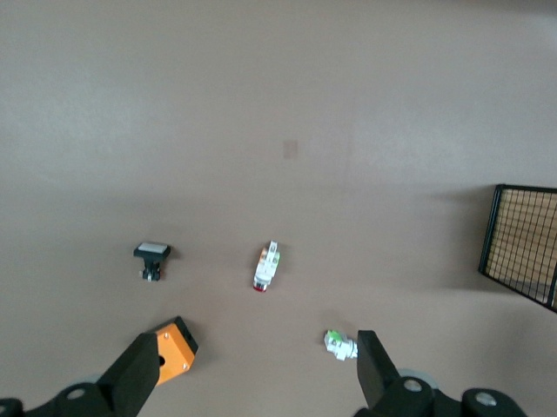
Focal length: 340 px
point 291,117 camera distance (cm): 54.1
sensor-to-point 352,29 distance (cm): 52.2
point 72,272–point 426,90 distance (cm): 66.3
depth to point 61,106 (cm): 53.7
